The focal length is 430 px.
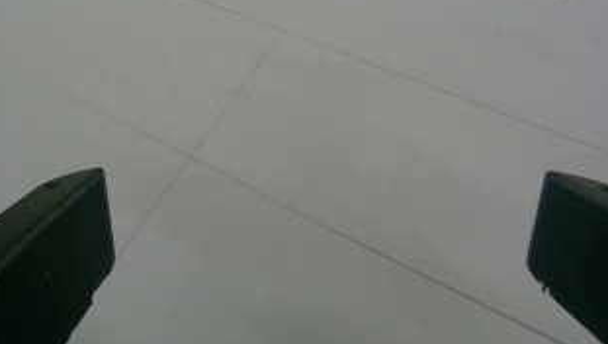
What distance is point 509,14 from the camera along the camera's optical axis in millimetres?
243

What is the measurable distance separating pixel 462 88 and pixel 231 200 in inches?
5.12

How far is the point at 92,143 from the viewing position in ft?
0.699

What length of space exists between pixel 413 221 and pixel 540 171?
0.065 meters

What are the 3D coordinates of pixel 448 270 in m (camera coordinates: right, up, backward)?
(0.060, -0.041, -0.182)

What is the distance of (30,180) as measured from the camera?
20.4 centimetres

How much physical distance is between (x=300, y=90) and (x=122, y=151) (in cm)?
9.7

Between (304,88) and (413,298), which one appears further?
(304,88)

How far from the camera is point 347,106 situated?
21.9 centimetres

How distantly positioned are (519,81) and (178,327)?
7.95 inches

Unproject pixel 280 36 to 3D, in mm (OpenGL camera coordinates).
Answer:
(-14, 78, -241)

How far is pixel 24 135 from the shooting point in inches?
8.49

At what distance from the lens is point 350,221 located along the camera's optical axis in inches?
7.56

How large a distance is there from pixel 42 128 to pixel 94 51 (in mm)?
55

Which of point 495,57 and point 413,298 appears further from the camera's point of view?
point 495,57

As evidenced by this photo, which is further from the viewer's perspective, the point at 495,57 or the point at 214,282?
the point at 495,57

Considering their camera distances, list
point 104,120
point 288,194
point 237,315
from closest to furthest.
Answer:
point 237,315 < point 288,194 < point 104,120

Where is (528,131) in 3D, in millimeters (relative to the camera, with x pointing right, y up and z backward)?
(108, 19, -210)

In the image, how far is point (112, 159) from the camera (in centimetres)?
20.9

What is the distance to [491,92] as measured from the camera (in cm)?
22.0

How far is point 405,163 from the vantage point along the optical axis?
204mm

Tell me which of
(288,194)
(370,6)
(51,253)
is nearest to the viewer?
(51,253)

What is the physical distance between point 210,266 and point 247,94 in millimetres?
92
